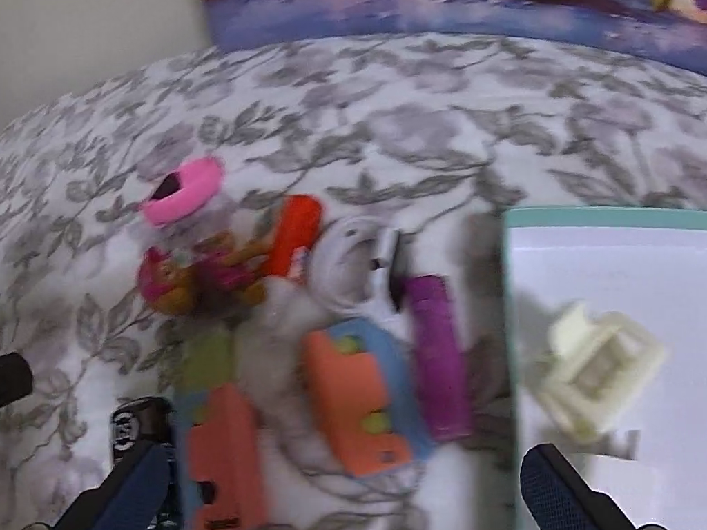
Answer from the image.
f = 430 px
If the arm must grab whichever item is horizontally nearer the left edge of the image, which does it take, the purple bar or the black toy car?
The black toy car.
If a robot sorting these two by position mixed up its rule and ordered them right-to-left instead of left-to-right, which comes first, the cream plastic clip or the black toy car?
The cream plastic clip.
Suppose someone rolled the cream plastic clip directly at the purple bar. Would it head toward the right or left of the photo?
Left.
